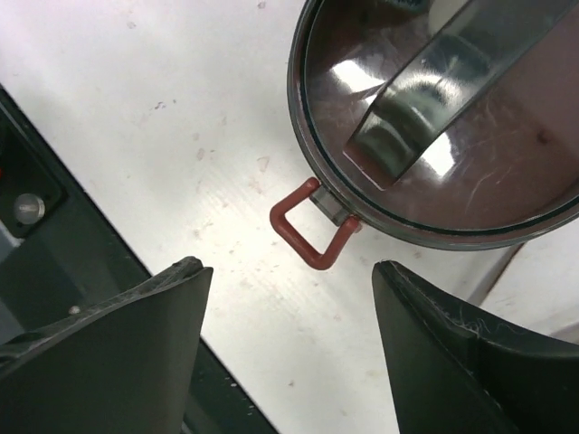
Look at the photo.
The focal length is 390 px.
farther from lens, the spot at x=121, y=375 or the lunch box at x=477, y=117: lunch box at x=477, y=117
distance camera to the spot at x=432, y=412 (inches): 3.4
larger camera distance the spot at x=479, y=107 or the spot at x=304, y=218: spot at x=304, y=218
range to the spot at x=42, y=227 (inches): 15.2
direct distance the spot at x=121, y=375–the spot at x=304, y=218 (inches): 10.7
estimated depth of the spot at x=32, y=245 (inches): 15.2
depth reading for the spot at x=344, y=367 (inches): 13.3
